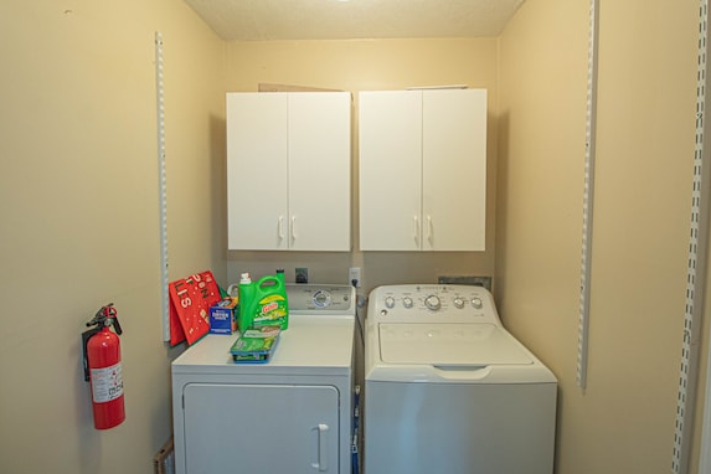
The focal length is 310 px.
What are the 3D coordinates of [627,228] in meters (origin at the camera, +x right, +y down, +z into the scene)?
(0.75, -0.02, 0.87)

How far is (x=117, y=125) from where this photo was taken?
1.10 meters

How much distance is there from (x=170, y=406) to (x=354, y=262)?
116cm

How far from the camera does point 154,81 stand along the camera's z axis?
128 centimetres

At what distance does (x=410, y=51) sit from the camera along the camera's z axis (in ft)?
6.02

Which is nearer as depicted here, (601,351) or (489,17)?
(601,351)

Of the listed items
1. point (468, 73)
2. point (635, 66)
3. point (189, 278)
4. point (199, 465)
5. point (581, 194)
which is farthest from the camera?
point (468, 73)

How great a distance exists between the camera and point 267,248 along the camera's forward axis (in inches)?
65.0

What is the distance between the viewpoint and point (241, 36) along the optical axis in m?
1.82

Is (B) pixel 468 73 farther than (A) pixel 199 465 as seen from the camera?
Yes

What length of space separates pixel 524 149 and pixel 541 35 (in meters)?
0.47

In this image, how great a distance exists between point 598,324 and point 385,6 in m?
1.62

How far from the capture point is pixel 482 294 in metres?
1.71

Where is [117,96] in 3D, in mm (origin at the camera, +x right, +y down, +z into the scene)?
(-836, -494, 1100)

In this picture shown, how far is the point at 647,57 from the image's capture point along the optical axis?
80 centimetres

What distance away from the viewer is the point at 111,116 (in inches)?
42.4

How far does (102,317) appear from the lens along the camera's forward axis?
1.01 m

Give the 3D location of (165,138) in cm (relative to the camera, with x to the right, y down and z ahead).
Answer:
(-82, -42, 135)

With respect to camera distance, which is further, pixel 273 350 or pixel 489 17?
pixel 489 17

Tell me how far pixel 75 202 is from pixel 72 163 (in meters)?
0.12

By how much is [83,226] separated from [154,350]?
61 centimetres

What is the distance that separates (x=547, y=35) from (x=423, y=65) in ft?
2.30

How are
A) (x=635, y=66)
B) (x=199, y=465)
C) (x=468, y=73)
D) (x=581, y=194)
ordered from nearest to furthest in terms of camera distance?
1. (x=635, y=66)
2. (x=581, y=194)
3. (x=199, y=465)
4. (x=468, y=73)
